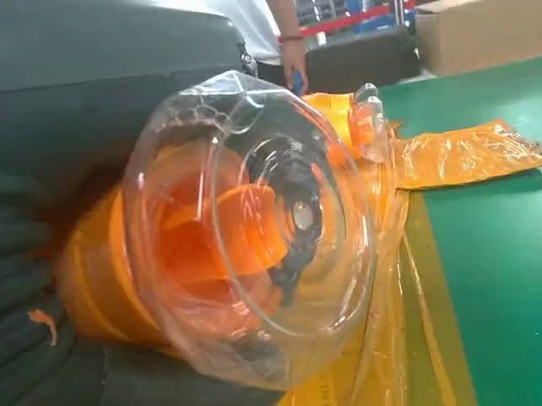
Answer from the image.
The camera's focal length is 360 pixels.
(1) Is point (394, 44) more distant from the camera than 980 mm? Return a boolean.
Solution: False
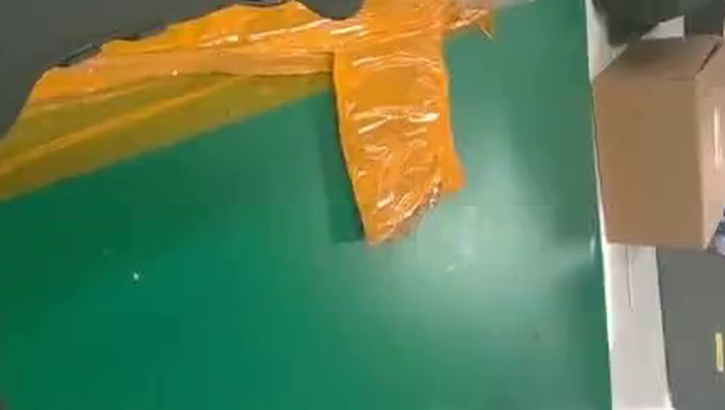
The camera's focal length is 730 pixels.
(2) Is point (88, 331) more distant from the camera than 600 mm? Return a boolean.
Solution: False
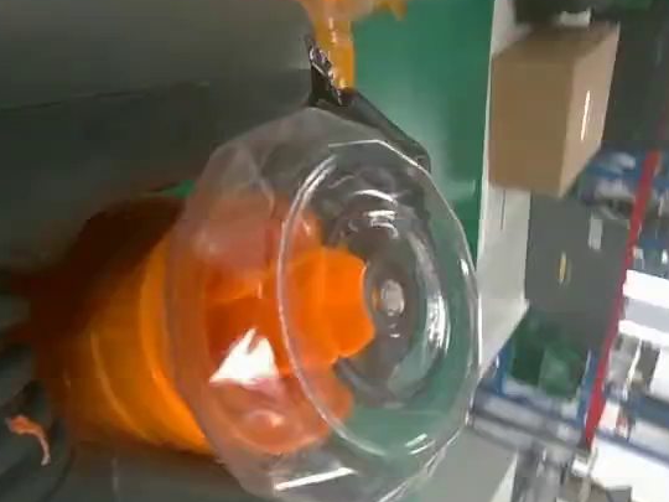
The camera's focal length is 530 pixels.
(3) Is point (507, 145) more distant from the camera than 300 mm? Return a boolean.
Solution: True
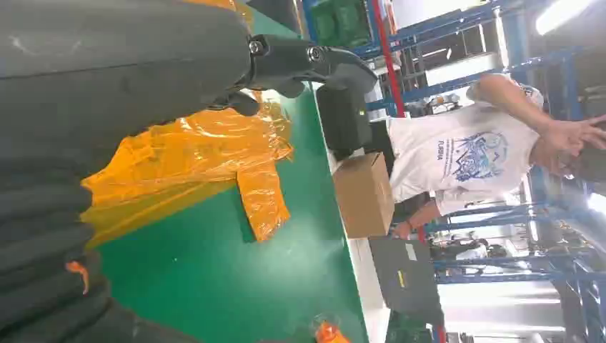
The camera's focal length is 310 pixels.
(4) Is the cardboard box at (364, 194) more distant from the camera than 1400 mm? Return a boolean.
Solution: False
